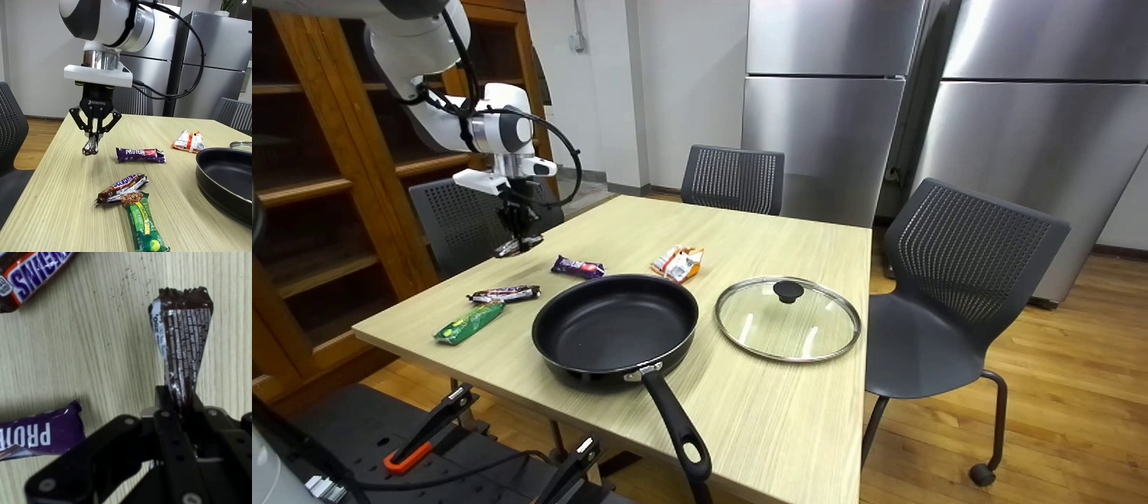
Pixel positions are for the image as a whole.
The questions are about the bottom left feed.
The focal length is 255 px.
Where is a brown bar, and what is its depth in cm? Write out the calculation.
Pixel: (184, 342)
Edge pixels: (180, 290), (184, 409)
Apparent size = sqrt((184 - 180)**2 + (409 - 290)**2) = 119 px
Actual size ~ 6.4 cm
Depth = focal length * actual size / apparent size = 255 * 6.4 / 119 = 13.7 cm
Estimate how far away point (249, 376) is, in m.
0.223
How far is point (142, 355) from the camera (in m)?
0.216
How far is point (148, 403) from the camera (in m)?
0.226
